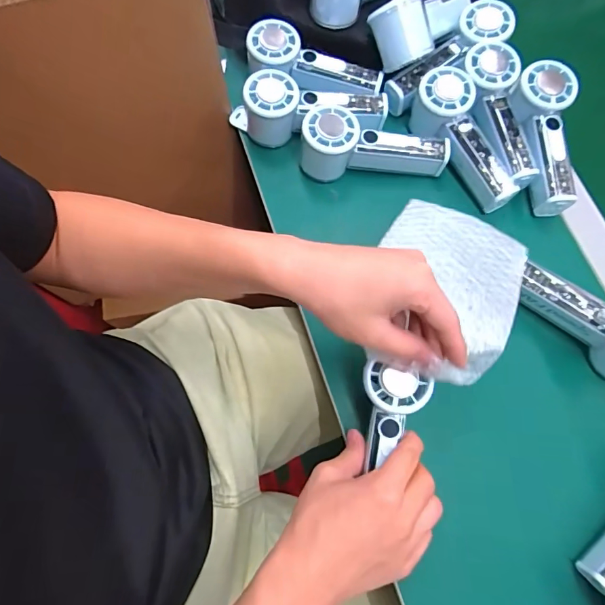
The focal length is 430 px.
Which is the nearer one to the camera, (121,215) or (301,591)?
(301,591)

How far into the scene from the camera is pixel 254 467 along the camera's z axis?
0.463m

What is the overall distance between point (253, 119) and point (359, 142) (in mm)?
115

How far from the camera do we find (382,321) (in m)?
0.289

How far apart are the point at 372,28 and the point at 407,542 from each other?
18.98 inches

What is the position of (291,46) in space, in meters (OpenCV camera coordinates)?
(-0.011, -0.277, 0.463)

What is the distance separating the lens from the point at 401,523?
300mm

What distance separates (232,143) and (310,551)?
451 mm

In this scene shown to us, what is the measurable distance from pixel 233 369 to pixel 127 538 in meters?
0.189

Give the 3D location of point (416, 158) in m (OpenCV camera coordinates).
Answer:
(0.119, -0.151, 0.447)

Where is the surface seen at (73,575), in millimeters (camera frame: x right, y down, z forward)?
(-142, 170, 266)

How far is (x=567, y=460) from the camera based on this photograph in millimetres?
403

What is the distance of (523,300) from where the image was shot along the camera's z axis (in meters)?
0.415

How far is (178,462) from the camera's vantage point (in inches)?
14.98

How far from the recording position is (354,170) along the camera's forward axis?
47.1cm

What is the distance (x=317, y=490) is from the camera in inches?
12.61

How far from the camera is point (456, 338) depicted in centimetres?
29.7

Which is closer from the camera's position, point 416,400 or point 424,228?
point 416,400

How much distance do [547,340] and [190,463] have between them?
0.363m

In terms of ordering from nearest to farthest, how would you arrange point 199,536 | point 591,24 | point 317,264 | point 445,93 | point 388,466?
point 317,264
point 388,466
point 199,536
point 445,93
point 591,24

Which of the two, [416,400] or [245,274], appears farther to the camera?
[416,400]

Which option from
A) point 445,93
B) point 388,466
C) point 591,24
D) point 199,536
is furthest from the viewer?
point 591,24

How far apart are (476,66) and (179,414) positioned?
1.523 ft
